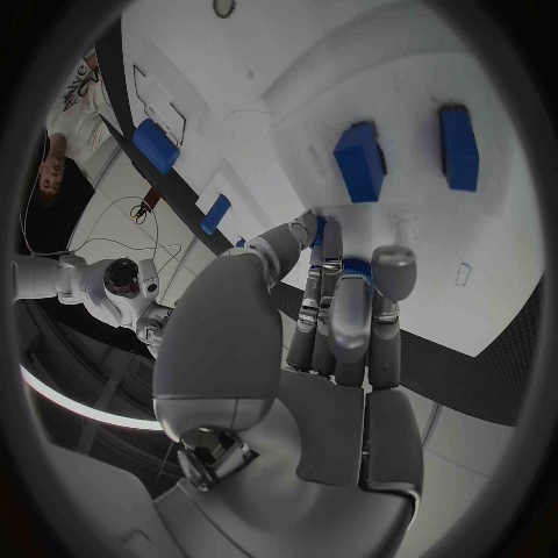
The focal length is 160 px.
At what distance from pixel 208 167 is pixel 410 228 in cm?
19.1

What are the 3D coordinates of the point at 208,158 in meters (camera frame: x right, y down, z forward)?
(-0.077, -0.100, 0.136)

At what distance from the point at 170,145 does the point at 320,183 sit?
17.8 centimetres

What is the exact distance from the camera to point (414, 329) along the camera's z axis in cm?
14.8

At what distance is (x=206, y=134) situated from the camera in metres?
0.108

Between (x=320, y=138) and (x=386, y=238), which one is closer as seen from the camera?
(x=320, y=138)

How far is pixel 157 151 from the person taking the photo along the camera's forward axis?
4.88 inches

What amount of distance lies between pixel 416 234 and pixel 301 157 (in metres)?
0.076

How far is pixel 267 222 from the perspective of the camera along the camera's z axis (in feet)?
0.539

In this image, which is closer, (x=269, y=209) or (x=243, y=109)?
(x=243, y=109)

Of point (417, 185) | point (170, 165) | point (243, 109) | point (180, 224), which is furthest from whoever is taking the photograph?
point (180, 224)

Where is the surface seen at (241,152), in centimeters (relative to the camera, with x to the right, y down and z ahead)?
(-3.3, -8.0, 10.8)

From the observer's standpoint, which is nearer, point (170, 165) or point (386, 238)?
point (386, 238)

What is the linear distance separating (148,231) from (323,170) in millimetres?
1625

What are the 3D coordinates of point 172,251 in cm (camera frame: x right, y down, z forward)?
(-109.6, -21.8, 134.8)

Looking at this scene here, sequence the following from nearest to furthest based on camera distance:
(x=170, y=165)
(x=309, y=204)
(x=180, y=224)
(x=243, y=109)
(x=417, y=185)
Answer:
(x=417, y=185), (x=243, y=109), (x=309, y=204), (x=170, y=165), (x=180, y=224)

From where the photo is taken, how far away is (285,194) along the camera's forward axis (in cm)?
12.1

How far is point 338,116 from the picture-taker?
0.163 ft

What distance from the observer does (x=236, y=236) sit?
0.778 ft

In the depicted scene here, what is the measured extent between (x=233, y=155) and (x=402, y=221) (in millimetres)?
131

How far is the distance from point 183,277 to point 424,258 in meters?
1.945

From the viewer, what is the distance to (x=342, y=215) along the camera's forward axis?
10.4 cm

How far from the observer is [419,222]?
0.218ft
